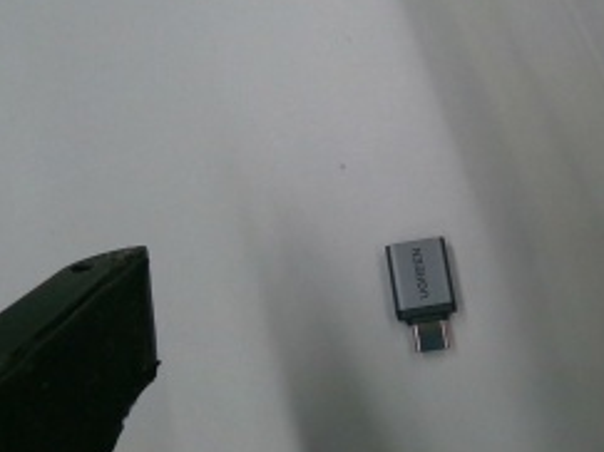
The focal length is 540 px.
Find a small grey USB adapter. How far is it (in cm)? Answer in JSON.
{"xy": [418, 266], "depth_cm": 13.0}
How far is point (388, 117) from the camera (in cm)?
14.6
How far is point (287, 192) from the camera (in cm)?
14.4
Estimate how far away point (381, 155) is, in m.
0.144
